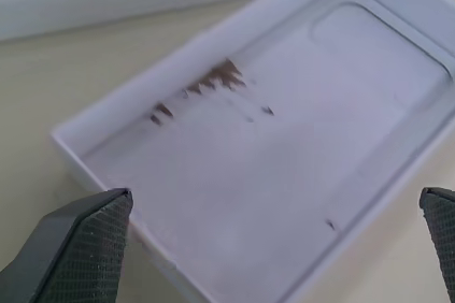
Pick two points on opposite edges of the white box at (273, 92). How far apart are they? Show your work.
True size ≈ 10.8 cm
Edges: (211, 29), (384, 206)
Size in pixels = sqrt((384 - 211)^2 + (206 - 29)^2) = 248 px
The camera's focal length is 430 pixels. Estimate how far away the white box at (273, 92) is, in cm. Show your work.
Depth = focal length * true size / size in pixels = 430 * 10.8 / 248 = 18.7 cm
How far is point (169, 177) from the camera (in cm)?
17.4
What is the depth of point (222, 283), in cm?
15.4
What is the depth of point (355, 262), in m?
0.17
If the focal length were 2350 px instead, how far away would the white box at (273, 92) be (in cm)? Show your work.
Depth = focal length * true size / size in pixels = 2350 * 10.8 / 248 = 102.3 cm
